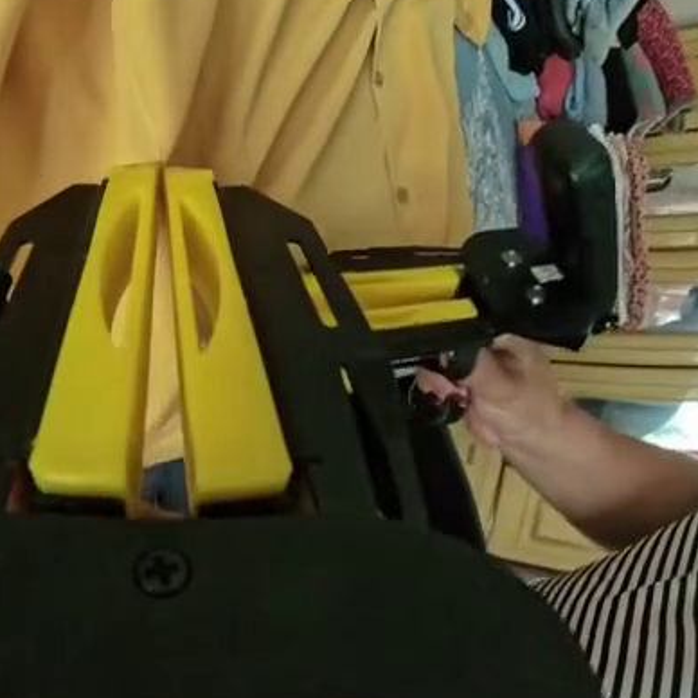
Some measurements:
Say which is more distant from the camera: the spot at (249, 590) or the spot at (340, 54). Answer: The spot at (340, 54).
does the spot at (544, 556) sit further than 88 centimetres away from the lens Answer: Yes.
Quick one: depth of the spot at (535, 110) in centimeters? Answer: Around 116.6 centimetres.
